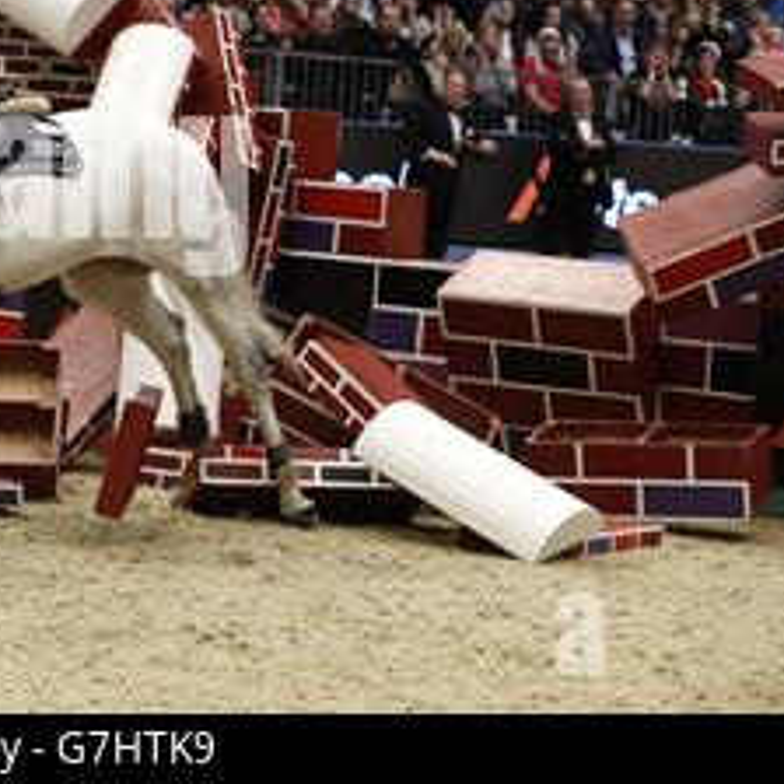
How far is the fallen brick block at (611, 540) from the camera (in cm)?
1051.6
